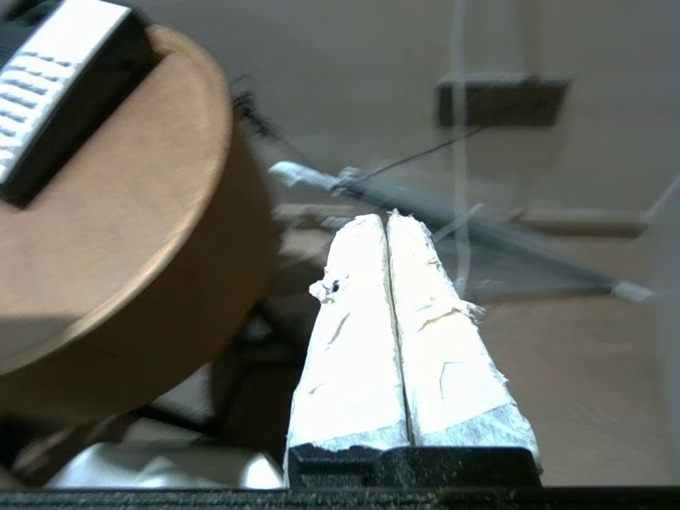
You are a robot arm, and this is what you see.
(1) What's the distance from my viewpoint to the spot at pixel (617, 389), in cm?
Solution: 77.9 cm
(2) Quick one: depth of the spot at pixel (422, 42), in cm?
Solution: 56.7 cm
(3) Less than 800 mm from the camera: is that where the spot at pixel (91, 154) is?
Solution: Yes
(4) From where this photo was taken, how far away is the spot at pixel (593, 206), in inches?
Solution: 32.9 in
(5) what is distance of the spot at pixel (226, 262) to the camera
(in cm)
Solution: 40.4 cm
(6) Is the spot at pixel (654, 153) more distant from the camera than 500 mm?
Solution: Yes
